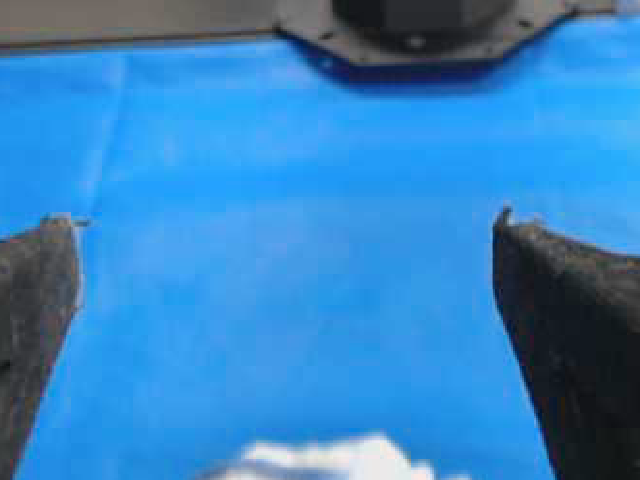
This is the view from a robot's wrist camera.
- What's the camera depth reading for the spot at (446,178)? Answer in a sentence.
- In this image, the depth of the spot at (446,178) is roughly 69.8 centimetres.
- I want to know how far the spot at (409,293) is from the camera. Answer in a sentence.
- From the viewpoint of this photo, the spot at (409,293) is 62.9 centimetres away.
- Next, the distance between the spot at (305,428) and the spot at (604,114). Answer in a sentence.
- The vector from the spot at (305,428) to the spot at (604,114) has a length of 28.7 centimetres.
